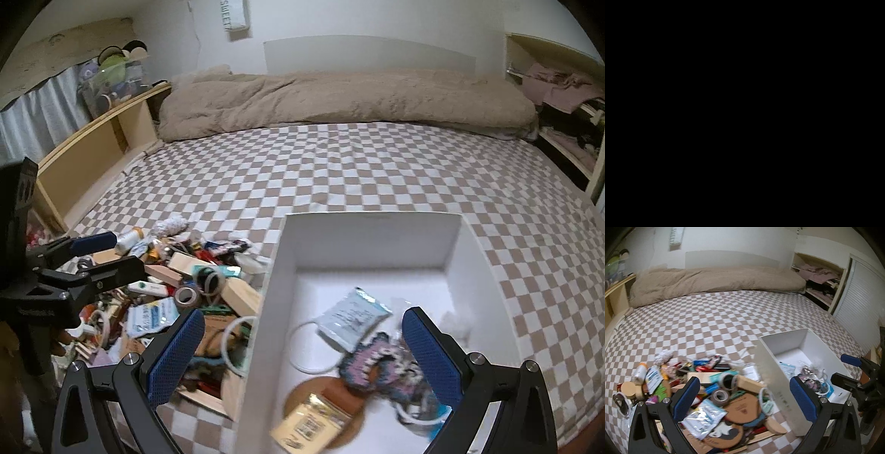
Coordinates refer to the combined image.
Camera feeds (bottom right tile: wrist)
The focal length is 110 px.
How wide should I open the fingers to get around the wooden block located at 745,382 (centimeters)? roughly 3.2 centimeters
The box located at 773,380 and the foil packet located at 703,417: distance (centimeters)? roughly 20.0 centimeters
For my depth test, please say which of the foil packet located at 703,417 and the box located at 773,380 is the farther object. the box
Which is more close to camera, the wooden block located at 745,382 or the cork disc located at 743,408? the cork disc
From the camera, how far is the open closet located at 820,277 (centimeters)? roughly 82.2 centimeters
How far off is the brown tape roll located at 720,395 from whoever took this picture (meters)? roughly 0.231 meters
